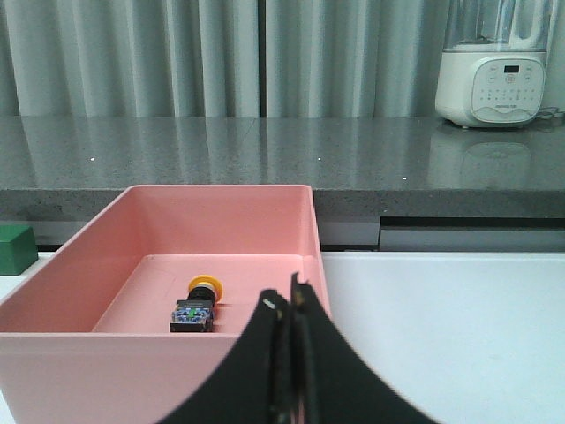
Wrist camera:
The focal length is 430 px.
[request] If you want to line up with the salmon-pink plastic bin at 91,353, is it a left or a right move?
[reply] Left, I think.
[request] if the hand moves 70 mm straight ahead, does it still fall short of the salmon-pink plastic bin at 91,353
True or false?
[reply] True
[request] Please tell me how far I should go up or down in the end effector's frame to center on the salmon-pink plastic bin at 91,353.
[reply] You'd move 123 mm down.
